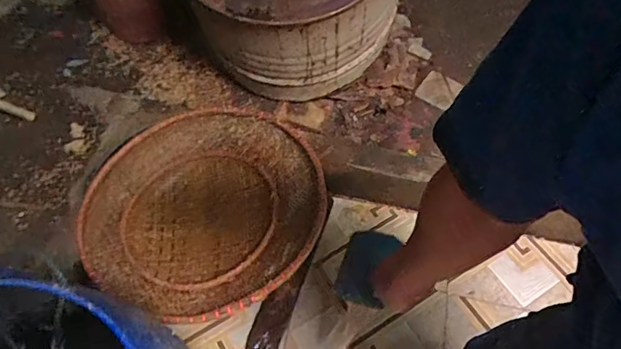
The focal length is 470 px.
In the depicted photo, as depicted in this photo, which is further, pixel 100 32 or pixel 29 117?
pixel 100 32

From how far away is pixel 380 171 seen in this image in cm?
134.4

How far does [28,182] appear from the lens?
1233 mm

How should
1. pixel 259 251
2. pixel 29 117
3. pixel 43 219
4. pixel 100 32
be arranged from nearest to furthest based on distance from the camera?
pixel 259 251, pixel 43 219, pixel 29 117, pixel 100 32

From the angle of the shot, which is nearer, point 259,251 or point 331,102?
point 259,251

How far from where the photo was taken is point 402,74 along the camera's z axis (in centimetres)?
154.3

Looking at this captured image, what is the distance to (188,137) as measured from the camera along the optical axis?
1.21 metres

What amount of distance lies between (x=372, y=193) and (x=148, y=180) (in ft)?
2.11

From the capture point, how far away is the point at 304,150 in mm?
1135

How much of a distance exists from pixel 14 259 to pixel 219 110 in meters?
0.61

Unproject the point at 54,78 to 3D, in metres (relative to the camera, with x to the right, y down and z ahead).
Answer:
(-0.791, -0.296, 1.414)

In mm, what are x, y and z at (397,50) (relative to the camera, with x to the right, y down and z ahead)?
(290, -417, 1584)

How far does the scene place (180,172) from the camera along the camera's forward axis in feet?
3.91

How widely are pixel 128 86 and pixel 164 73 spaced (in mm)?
120

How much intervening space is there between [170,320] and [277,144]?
48.6cm

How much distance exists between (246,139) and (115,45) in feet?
2.24

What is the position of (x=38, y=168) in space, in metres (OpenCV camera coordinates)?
(-0.748, -0.017, 1.259)

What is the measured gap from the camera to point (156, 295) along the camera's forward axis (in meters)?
0.98

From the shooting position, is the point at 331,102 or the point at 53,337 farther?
the point at 331,102

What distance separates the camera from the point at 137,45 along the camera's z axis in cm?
150.8

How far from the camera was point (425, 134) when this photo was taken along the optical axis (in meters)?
1.45

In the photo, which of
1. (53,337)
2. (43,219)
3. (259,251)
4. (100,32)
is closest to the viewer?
(53,337)

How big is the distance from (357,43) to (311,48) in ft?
0.49
